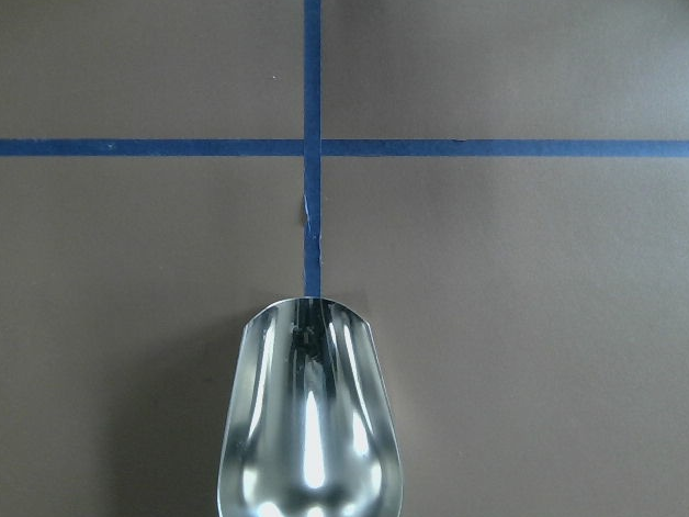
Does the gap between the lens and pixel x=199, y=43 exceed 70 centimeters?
nope
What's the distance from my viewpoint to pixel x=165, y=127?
around 29.8 centimeters
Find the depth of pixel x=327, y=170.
around 30.2 centimeters
